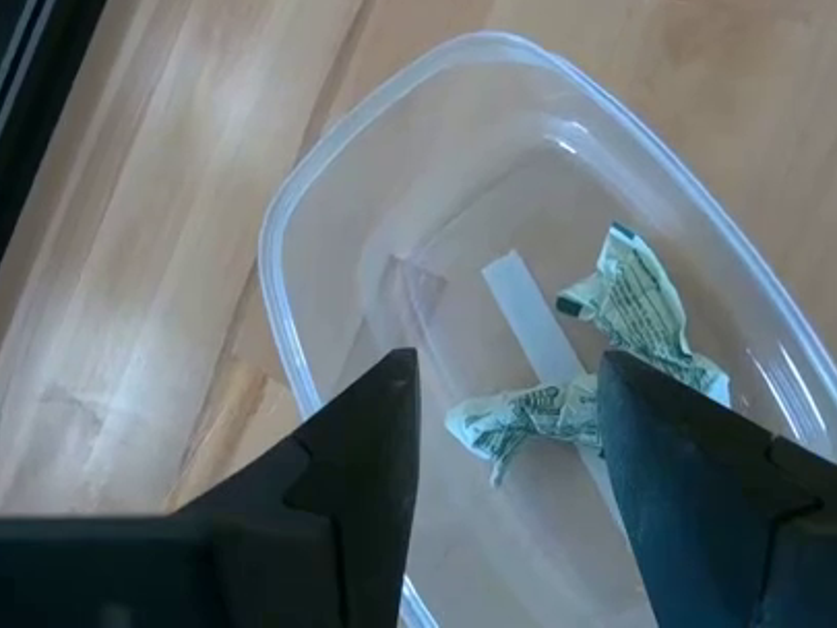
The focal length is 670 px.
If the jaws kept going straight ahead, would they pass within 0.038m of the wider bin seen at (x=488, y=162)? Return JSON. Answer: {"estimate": true}
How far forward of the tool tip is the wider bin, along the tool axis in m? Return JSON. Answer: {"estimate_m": 0.095}
